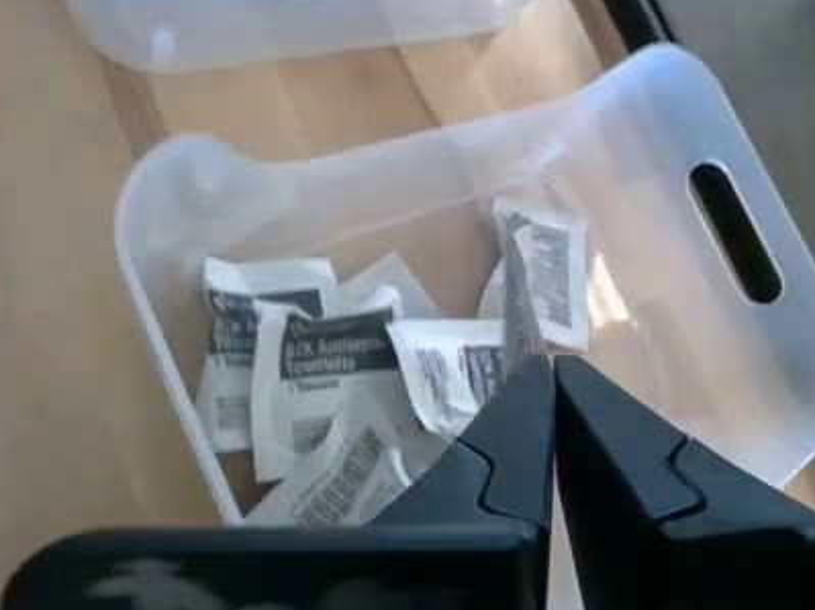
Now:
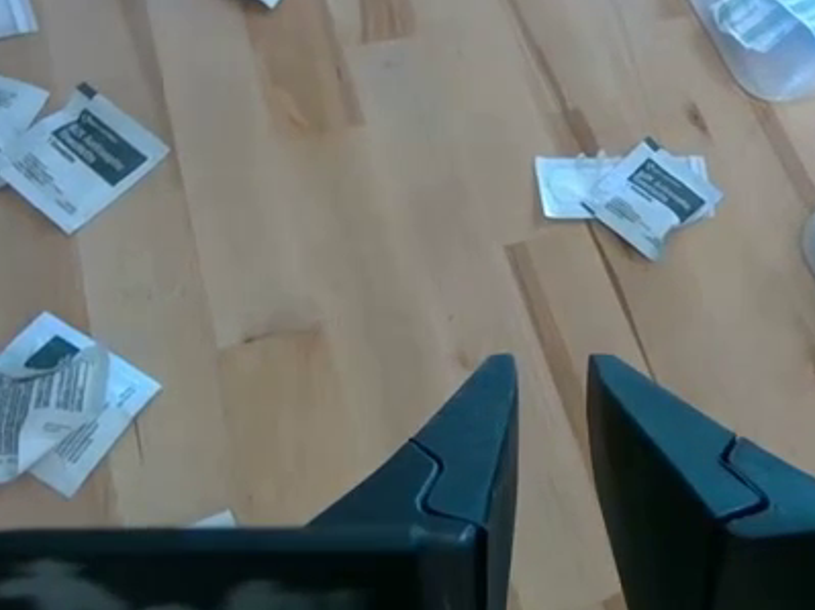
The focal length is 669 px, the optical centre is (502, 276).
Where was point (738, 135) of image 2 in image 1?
[59, 130]
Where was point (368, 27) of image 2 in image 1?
out of view
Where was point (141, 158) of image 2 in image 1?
out of view
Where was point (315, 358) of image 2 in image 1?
out of view
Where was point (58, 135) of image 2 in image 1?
out of view
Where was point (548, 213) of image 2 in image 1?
out of view
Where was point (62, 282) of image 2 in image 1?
out of view
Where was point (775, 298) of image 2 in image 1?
[66, 447]
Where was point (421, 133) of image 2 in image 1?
out of view
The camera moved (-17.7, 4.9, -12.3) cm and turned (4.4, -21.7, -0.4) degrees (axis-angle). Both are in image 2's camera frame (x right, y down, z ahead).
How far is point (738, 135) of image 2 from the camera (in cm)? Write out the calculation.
Match in image 1: (59, 130)
Lens distortion: small
Corrected for the turn = (59, 130) rotated by (-4.4, 21.7, 0.4) degrees = (366, 199)
Disparity in x = 366 - 738 = -372 px
Pixels from centre = 366 - 502 = -136 px
Depth = (focal length * move right - pixels from centre * move ahead) / disparity = (669 * (-17.7) - (-136) * (-12.3)) / (-372) = (-11841.3 - 1672.8) / (-372) = -13514.1 / (-372) = 36.3 cm
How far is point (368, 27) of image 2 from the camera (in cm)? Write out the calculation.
Match in image 1: out of view, so can't triangulate
Estimated depth ~ 34.8 cm
